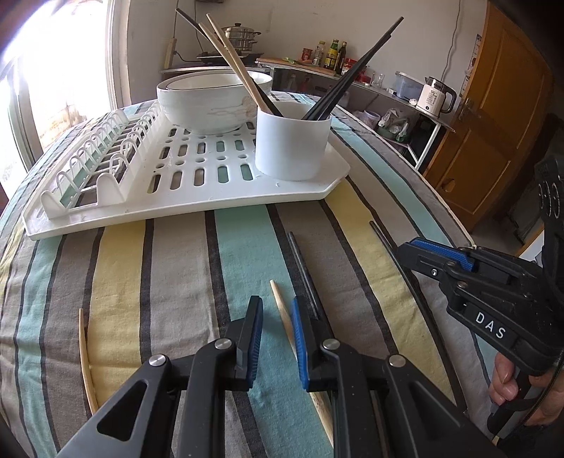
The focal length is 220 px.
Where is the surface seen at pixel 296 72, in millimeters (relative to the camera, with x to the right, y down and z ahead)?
(115, -1165, 1096)

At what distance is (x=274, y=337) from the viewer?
4.72 inches

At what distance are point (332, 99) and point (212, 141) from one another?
0.152 m

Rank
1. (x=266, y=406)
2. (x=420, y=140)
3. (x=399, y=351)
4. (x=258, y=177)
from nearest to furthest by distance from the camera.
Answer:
1. (x=266, y=406)
2. (x=399, y=351)
3. (x=258, y=177)
4. (x=420, y=140)

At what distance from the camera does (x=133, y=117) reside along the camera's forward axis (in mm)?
282

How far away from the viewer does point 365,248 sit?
173 millimetres

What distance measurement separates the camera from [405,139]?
1232mm

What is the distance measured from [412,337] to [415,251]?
65mm

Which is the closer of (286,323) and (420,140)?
(286,323)

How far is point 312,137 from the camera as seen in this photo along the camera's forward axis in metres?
0.161

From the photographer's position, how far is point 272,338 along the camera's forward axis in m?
0.119

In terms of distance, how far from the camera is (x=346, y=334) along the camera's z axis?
12.7cm

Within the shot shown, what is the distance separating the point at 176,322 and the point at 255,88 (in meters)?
0.192

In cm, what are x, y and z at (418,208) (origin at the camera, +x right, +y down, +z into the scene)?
(17.5, -4.8, 22.8)

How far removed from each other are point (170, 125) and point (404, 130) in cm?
153.1

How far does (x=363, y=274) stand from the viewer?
0.515 ft

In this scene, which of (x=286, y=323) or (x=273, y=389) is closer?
(x=273, y=389)

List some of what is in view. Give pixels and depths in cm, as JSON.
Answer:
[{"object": "white utensil cup", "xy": [292, 141], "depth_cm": 16.1}, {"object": "table", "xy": [370, 165], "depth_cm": 26.9}, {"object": "drying rack", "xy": [197, 169], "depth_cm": 19.8}, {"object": "bowl", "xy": [208, 102], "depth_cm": 18.4}, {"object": "bamboo chopstick", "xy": [280, 306], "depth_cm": 13.0}]
